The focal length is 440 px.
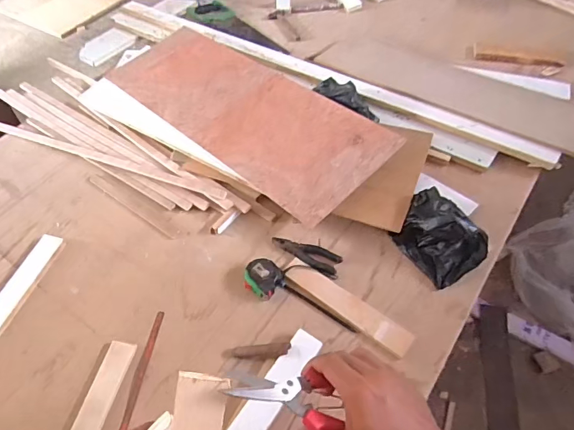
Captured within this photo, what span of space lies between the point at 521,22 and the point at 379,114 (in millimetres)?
731

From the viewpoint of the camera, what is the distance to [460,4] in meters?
1.563

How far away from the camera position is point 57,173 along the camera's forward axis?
3.589 ft

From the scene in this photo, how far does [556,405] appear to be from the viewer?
1.461 metres

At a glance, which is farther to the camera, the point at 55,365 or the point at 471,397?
the point at 471,397

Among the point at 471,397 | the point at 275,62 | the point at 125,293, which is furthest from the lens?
the point at 471,397

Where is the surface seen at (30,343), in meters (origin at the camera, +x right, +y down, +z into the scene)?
(-0.482, 0.243, 0.791)

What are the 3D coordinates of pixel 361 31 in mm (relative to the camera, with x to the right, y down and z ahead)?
(240, -599, 1465)

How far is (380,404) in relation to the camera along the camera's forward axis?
40.3 cm

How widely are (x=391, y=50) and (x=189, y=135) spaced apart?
0.717 metres

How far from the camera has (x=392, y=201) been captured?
953mm

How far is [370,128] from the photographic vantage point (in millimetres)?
1048

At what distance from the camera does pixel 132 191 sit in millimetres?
1037

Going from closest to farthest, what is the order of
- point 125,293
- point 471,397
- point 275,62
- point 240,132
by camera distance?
point 125,293, point 240,132, point 275,62, point 471,397

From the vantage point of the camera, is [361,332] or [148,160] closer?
[361,332]

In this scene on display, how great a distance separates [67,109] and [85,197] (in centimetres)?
35.5

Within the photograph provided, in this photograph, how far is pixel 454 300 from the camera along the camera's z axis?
869mm

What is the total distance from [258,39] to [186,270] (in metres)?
0.888

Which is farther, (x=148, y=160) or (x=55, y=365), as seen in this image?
(x=148, y=160)

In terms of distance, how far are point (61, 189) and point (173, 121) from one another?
331 millimetres

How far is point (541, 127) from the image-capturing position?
1.132 m

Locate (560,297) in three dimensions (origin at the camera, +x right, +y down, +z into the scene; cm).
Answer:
(97.7, 29.7, 167.1)
